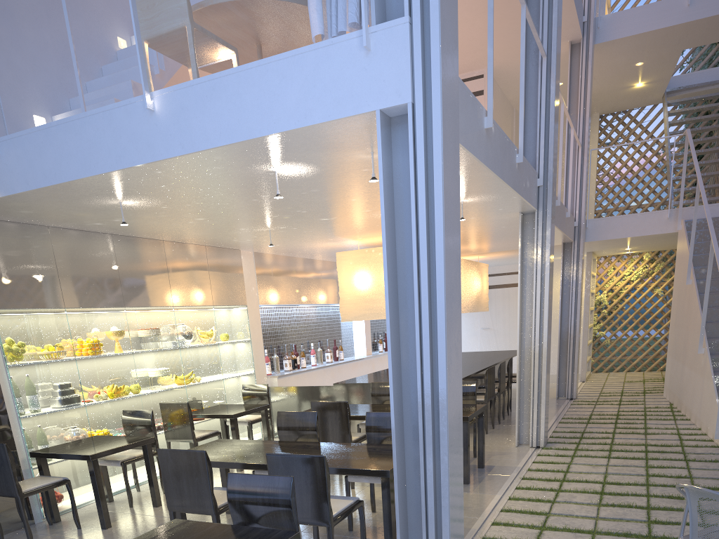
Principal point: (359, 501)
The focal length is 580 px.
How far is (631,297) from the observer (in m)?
6.24

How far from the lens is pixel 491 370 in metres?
3.68

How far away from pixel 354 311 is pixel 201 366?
3.37 feet

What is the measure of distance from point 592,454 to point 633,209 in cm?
436

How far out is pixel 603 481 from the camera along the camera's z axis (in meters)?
2.58

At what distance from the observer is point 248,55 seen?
2.13 meters

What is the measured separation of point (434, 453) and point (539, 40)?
7.19 feet

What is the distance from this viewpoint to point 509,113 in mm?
5292

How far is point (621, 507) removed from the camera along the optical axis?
7.32 feet

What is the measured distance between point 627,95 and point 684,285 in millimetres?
2567

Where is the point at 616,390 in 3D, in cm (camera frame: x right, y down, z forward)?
(230, -100, 517)

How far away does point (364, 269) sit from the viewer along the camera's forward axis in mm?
3562

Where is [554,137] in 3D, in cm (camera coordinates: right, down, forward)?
(95, -177, 280)

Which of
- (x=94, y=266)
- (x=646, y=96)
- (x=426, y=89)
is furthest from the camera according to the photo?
(x=646, y=96)

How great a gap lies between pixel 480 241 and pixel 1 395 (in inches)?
127

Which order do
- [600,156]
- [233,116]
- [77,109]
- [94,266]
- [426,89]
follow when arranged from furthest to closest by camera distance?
[600,156]
[94,266]
[77,109]
[233,116]
[426,89]

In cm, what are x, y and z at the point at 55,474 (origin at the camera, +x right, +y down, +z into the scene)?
(-136, -12, 259)

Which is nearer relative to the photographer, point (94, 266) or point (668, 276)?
point (94, 266)

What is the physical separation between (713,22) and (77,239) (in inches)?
178

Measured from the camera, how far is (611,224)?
178 inches

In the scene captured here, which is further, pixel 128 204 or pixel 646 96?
pixel 646 96

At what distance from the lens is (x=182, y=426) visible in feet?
9.88

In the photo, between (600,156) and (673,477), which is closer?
(673,477)
